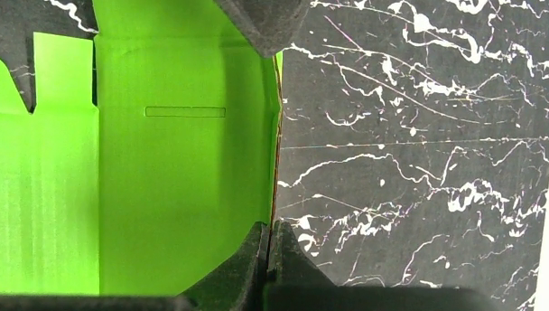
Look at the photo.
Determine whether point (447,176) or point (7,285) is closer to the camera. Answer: The nearer one is point (7,285).
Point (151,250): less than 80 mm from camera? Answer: No
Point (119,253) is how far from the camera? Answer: The depth is 167 mm.
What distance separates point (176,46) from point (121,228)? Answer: Just about 78 mm.
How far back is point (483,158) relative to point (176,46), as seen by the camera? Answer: Estimated 198 mm.
